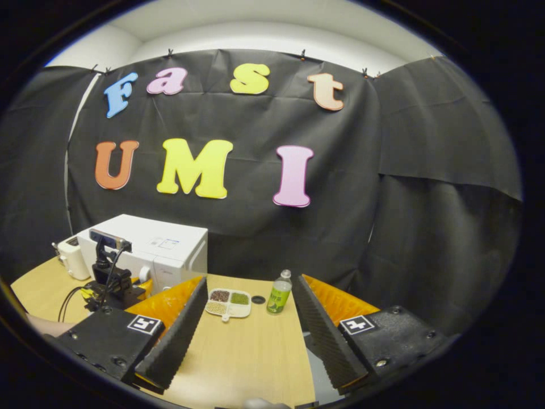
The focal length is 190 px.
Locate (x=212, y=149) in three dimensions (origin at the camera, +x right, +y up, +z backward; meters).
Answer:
(-0.274, 0.293, -0.781)

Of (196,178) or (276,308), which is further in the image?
(196,178)

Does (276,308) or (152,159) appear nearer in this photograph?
(276,308)

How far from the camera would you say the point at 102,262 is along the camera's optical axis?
0.224 metres

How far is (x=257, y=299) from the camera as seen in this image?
0.601 m

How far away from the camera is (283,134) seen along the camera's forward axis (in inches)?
31.20

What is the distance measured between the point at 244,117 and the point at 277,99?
0.204m

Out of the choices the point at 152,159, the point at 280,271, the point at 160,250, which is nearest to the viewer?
the point at 160,250

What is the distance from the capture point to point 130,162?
69.6 cm

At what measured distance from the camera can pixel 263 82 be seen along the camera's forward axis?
0.739 m

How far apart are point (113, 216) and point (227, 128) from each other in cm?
82.8

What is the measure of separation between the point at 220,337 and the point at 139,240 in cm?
42.5

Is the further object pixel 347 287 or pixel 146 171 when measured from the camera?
pixel 347 287

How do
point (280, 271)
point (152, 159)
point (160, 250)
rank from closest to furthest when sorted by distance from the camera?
point (160, 250) → point (152, 159) → point (280, 271)

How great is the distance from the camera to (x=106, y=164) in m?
0.673

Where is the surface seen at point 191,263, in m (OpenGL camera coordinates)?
(-0.230, -0.197, -0.465)

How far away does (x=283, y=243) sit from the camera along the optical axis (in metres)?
0.853

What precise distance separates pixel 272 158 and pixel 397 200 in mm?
624

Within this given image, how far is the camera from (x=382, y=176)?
0.804 meters

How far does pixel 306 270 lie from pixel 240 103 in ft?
3.291

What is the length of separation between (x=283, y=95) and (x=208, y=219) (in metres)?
0.792

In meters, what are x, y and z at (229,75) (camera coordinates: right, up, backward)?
(-0.190, 0.782, -0.712)

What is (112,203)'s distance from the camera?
0.713 metres
